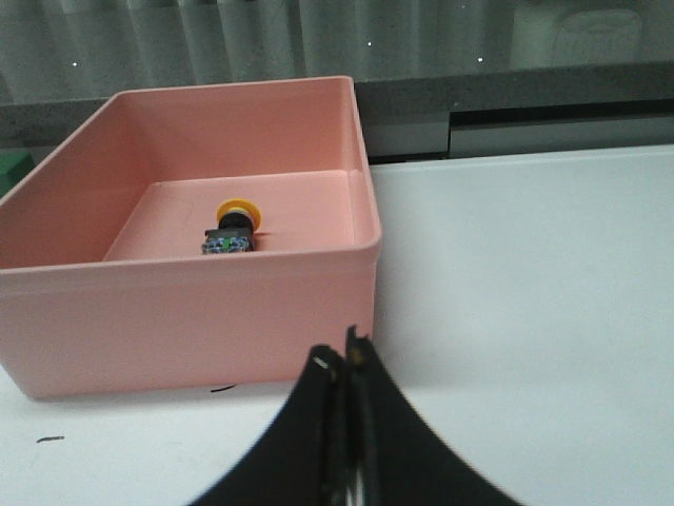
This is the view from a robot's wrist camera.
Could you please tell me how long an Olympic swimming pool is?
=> 50 metres
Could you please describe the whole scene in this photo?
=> A pink, open-topped plastic bin sits on a white surface, with a small yellow and black component inside it. The dark tips of a gripper reach in from the bottom edge, and a grey, speckled ledge runs along the back. Part of a green object shows at the left edge.
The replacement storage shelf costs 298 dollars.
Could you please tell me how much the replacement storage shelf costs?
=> The replacement storage shelf costs 298 dollars.
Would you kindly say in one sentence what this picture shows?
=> It shows a dark gripper in front of a pink plastic bin that holds a small yellow and black part on a white table.
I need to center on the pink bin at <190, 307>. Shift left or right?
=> left
